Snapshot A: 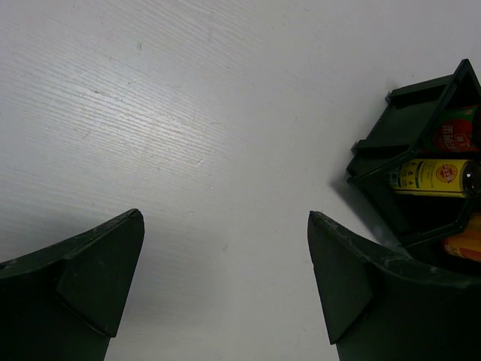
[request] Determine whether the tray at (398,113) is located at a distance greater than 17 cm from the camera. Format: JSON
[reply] {"estimate": true}
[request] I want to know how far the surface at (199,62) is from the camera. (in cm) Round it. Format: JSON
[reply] {"estimate_cm": 26}
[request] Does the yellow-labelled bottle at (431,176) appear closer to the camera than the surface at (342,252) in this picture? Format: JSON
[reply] {"estimate": false}
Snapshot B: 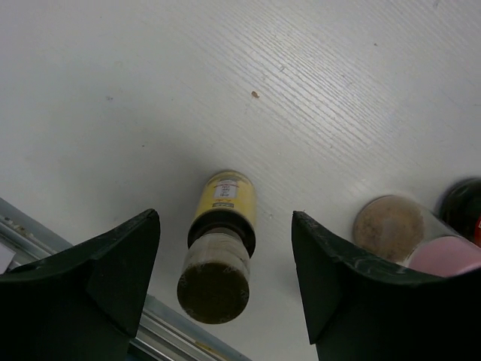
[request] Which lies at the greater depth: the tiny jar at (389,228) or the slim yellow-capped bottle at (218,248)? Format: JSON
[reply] {"estimate": "tiny jar"}
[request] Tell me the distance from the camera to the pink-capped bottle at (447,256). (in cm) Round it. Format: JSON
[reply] {"estimate_cm": 17}
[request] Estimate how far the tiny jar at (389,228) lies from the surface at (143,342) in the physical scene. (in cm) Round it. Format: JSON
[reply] {"estimate_cm": 26}
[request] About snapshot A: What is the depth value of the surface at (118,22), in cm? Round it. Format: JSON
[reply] {"estimate_cm": 23}
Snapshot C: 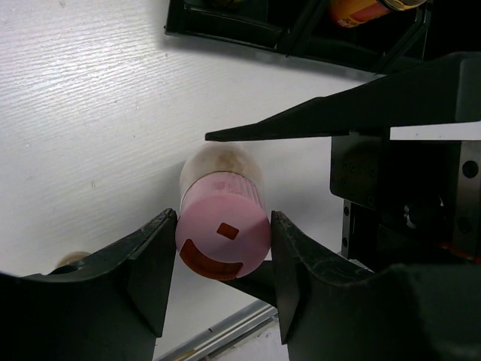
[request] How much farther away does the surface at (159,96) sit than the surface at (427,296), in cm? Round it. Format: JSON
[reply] {"estimate_cm": 25}
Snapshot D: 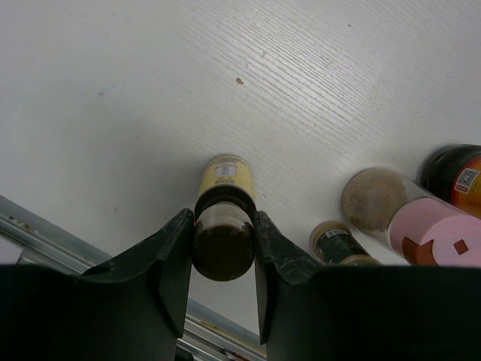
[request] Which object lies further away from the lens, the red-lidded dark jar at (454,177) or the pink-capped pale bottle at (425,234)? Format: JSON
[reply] {"estimate": "red-lidded dark jar"}
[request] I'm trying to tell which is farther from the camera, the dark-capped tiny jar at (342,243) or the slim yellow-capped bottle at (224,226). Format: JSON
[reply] {"estimate": "dark-capped tiny jar"}
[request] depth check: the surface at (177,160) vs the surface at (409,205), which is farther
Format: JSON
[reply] {"estimate": "surface at (177,160)"}
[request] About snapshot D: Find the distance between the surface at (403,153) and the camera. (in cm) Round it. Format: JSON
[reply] {"estimate_cm": 27}
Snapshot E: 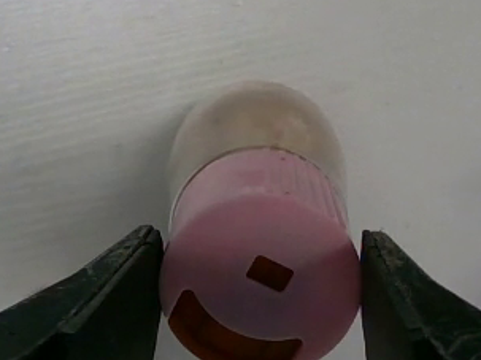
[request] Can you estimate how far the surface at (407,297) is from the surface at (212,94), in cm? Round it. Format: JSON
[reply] {"estimate_cm": 18}
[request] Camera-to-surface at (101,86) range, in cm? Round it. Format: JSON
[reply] {"estimate_cm": 26}
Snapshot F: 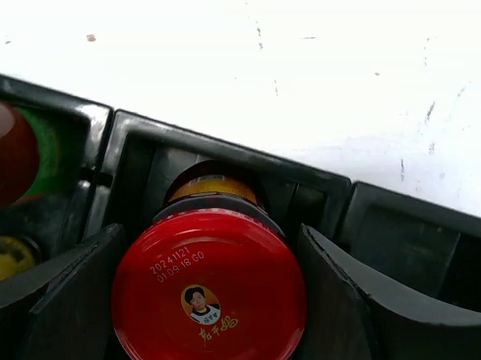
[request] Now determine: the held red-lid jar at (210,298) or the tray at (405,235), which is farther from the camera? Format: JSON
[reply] {"estimate": "tray"}
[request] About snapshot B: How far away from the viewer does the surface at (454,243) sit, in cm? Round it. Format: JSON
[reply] {"estimate_cm": 18}
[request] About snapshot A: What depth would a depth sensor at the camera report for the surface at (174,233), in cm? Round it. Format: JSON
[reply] {"estimate_cm": 26}
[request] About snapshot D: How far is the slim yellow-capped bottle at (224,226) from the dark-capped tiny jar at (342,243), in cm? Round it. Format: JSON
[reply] {"estimate_cm": 15}
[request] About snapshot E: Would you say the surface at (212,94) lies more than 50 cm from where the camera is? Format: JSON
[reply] {"estimate": false}
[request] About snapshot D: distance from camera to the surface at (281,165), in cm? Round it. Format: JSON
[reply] {"estimate_cm": 27}
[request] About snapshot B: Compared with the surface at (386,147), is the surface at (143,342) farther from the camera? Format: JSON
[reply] {"estimate": true}
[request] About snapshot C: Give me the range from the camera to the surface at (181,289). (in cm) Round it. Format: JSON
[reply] {"estimate_cm": 32}
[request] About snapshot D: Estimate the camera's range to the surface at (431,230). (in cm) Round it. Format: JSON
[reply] {"estimate_cm": 17}
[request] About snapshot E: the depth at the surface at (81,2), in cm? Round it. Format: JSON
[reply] {"estimate_cm": 25}
